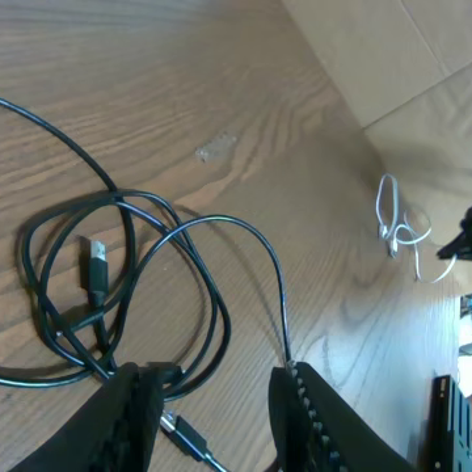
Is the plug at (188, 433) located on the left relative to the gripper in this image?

Yes

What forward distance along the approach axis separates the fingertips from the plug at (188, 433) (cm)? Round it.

~11 centimeters

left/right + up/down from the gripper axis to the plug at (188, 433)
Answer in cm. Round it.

Left by 2 centimeters, then down by 15 centimeters

